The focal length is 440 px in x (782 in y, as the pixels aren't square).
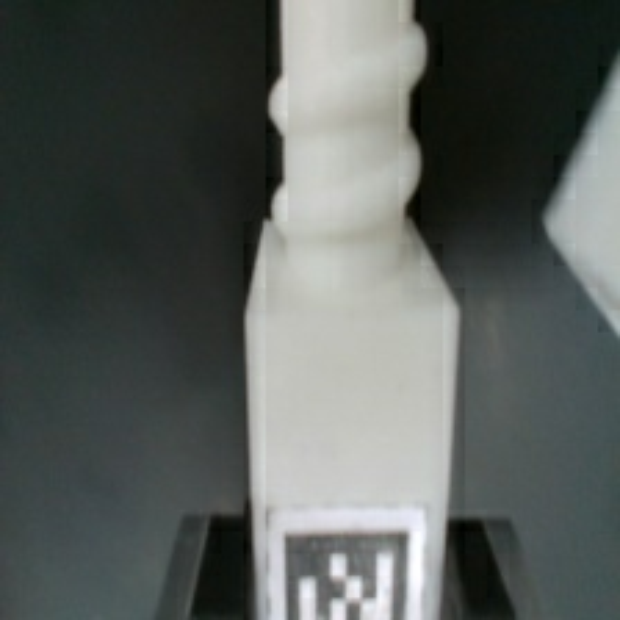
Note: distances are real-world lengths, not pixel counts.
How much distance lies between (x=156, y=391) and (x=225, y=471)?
19 millimetres

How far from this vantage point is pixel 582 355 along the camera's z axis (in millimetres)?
102

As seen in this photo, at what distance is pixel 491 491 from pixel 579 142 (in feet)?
0.163

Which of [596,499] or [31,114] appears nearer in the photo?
[31,114]

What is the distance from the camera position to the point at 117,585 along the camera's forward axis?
11.1cm

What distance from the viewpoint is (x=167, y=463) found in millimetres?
104

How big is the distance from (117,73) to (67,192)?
1.8 centimetres

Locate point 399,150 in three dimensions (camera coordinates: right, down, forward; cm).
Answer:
(1.2, -1.2, 6.0)

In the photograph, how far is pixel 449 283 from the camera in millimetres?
97

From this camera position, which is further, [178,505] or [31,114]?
[178,505]

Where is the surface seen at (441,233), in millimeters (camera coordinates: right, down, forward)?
(27, -9, 95)

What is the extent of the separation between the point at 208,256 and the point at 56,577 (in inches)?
2.48

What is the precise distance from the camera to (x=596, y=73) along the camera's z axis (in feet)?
0.292

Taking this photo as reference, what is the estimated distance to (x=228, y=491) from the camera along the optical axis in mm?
107

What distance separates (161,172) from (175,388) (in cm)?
2.8

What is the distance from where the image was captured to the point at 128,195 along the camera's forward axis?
0.091 meters

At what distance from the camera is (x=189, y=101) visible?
3.44 inches

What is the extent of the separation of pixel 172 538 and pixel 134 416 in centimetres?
2.1

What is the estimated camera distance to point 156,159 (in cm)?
8.9

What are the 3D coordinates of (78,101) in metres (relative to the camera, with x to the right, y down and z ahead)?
(-0.047, -0.023, 0.087)
